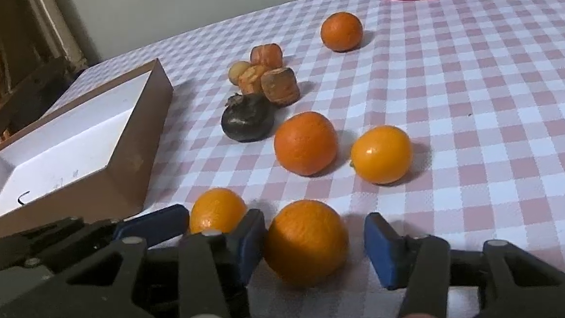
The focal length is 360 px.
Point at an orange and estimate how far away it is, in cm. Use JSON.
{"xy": [305, 244], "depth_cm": 12.5}
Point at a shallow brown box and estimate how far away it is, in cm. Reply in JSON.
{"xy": [83, 163], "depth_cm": 33.9}
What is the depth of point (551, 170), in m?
0.162
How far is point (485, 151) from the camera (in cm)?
19.1
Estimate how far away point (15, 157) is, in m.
0.402
